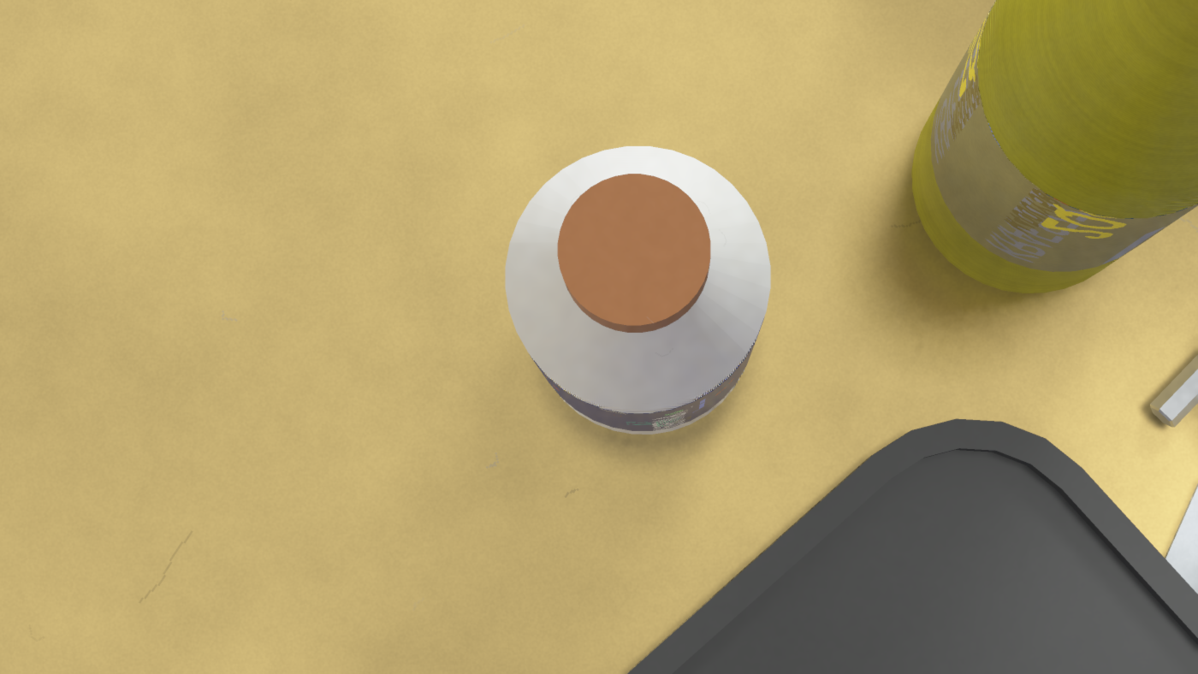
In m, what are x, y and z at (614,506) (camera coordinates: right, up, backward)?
(0.004, -0.043, -0.520)

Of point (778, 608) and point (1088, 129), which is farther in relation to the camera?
point (778, 608)

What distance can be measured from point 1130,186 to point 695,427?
16.6cm

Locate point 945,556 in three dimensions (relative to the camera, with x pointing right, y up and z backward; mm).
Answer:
(86, -55, -511)

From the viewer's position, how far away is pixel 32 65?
1.766 feet

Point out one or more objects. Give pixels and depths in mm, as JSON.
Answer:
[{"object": "bottle", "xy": [638, 287], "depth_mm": 398}]

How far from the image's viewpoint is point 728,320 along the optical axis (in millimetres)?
425

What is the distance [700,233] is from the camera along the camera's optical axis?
1.309ft

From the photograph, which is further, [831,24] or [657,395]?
[831,24]

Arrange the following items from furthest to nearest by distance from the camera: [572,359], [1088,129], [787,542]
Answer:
[787,542]
[572,359]
[1088,129]

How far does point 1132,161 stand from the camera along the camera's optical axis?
14.76 inches

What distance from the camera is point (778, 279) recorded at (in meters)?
0.525

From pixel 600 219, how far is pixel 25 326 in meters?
0.199

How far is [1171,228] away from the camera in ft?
1.715

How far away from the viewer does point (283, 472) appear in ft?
1.720

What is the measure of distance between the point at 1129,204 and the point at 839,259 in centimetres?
13.7

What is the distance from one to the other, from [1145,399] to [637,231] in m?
0.181

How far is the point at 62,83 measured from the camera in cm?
53.7
